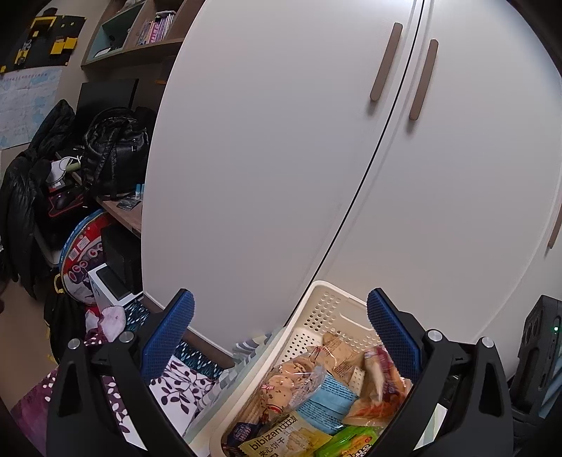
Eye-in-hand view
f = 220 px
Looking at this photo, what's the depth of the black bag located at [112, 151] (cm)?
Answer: 57.1 centimeters.
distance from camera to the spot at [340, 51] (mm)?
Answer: 251 millimeters.
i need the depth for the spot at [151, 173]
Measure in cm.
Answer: 45.8 centimeters.
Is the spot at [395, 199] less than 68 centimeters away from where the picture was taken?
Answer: Yes.
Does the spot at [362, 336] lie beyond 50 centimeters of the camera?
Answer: No.
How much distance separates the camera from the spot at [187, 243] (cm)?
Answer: 48.3 centimeters.
